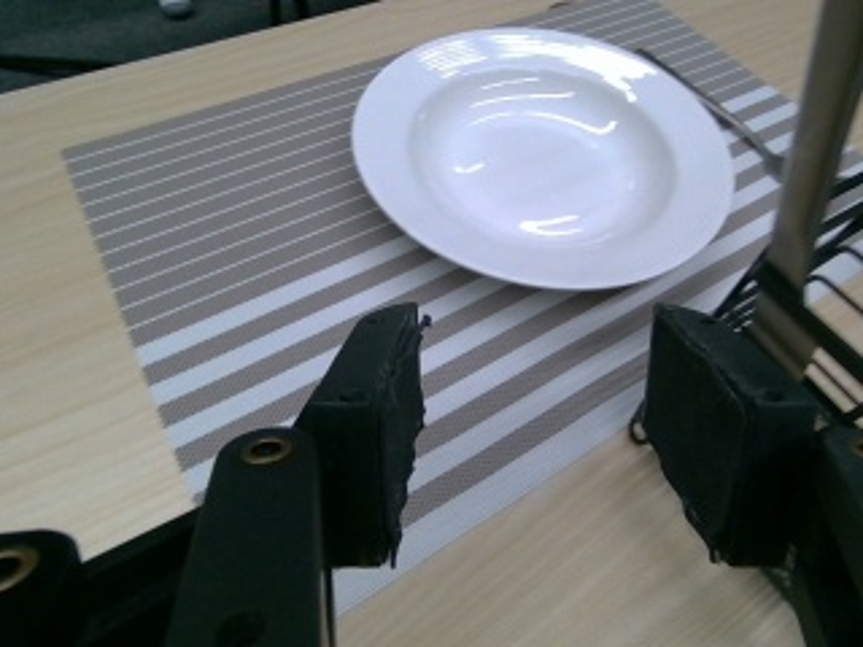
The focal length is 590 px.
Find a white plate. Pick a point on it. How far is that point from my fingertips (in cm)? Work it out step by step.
Where the fingertips would meet: pixel (538, 362), depth ≈ 11.4 cm
White plate: pixel (540, 155), depth ≈ 35.7 cm
Ahead = object depth - fingertip depth = 35.7 - 11.4 = 24.3 cm
Right of the fingertips ≈ 2.2 cm
Down from the fingertips ≈ -11.0 cm
Total distance = √(ahead² + right² + down²) = √(24.3² + 2.2² + (-11.0)²) = 26.8 cm
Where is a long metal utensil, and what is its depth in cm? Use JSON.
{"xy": [805, 187], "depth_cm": 13.3}
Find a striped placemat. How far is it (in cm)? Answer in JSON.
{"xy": [254, 252], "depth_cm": 30.5}
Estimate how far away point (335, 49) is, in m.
0.409
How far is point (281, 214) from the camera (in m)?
0.321
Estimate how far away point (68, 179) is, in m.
0.320
